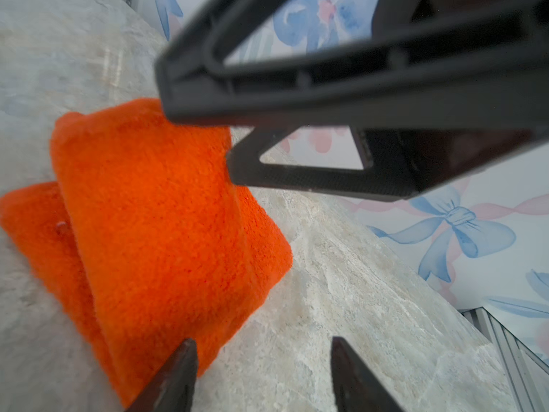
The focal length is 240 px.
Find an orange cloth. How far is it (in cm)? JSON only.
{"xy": [160, 255], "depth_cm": 10.6}
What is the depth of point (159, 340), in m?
0.106
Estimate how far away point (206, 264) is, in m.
0.112
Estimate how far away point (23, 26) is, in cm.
21.1
